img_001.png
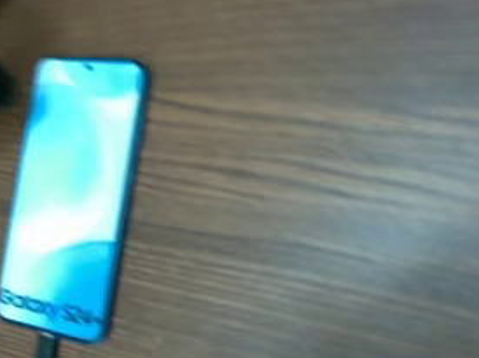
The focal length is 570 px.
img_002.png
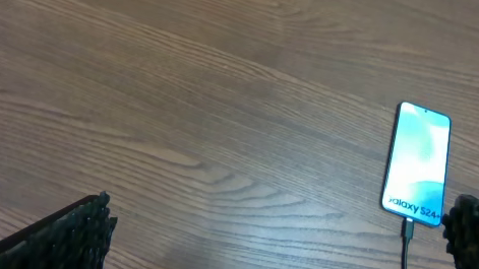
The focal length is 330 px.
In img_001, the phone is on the left.
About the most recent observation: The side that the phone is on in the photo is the right.
